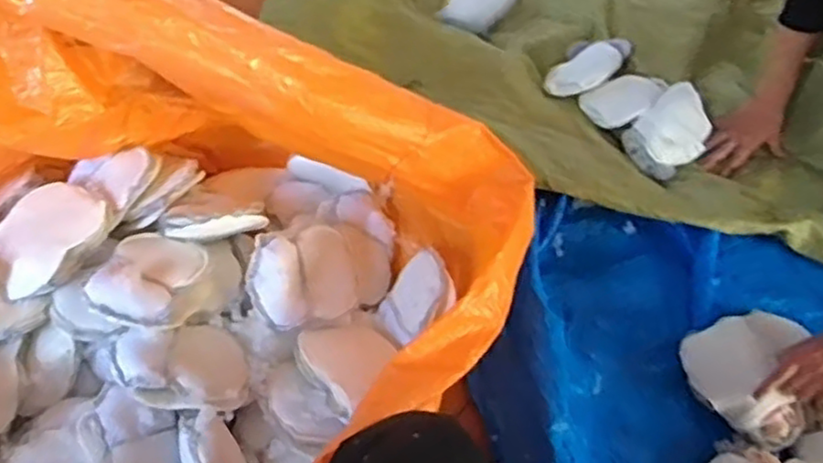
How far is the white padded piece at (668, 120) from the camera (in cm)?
126.4
